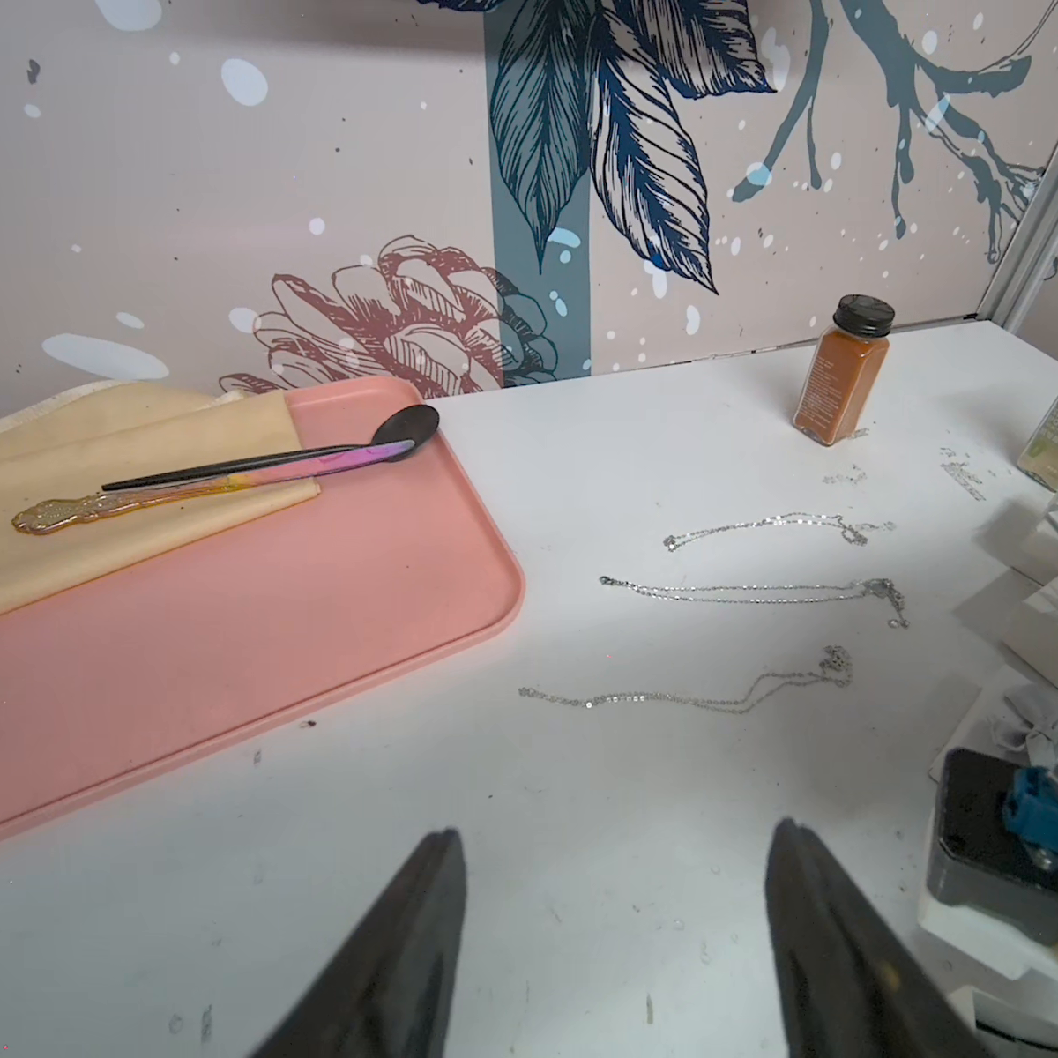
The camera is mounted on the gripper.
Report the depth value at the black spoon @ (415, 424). 0.435 meters
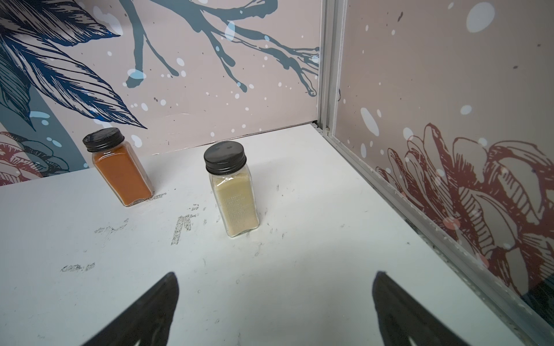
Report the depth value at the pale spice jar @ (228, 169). 0.196 meters
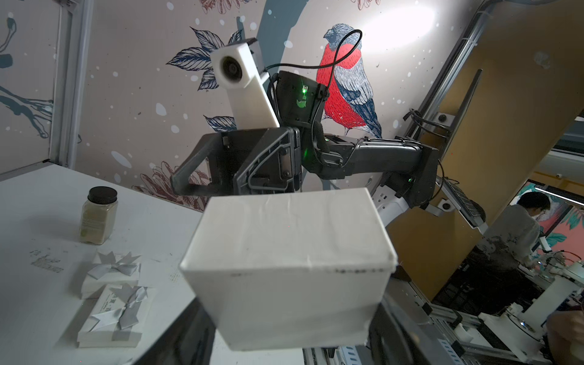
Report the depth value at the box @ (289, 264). 0.067 meters
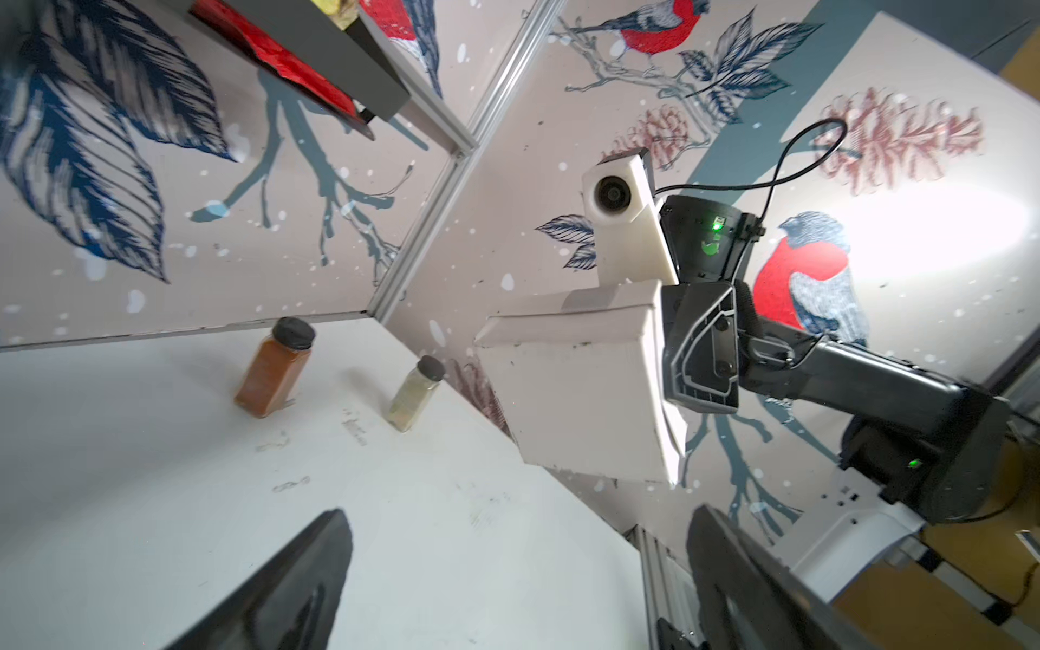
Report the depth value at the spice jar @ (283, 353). 0.403 meters
